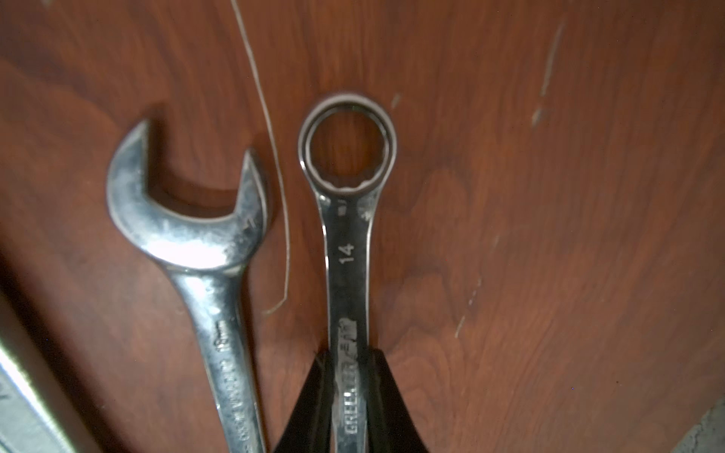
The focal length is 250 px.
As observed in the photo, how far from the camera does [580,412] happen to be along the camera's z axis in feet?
0.477

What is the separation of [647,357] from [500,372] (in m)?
0.089

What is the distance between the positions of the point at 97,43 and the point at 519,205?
0.348ft

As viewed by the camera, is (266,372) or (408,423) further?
(266,372)

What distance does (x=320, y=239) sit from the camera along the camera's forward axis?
7.0cm

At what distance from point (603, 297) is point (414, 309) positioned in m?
0.085

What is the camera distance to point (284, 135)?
0.189 feet

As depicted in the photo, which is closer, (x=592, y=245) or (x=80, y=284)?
(x=80, y=284)

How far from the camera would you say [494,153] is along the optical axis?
6.9 centimetres

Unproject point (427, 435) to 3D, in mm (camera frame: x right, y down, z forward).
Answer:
(37, 98, 126)

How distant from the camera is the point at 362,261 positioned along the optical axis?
0.235ft

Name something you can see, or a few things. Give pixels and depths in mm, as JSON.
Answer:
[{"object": "wrench", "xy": [347, 251], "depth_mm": 70}]

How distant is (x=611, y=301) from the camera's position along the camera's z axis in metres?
0.107

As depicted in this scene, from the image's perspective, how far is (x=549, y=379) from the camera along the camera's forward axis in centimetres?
12.5

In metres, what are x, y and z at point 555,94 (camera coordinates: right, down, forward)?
(0.052, -0.032, 0.066)

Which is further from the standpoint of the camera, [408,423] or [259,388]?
[259,388]

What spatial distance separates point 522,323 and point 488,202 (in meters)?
0.058

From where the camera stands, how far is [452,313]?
0.092m
